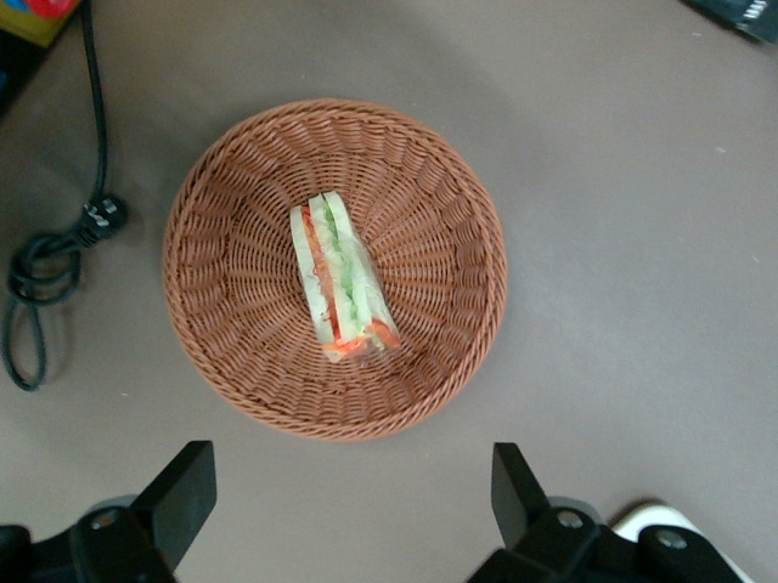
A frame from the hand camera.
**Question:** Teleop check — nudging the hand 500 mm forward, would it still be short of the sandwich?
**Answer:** nope

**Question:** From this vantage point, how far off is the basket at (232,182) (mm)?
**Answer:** Depth: 413 mm.

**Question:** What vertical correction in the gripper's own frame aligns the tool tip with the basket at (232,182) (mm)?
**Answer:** Go 110 mm up.

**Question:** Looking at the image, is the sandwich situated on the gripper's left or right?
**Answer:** The sandwich? left.

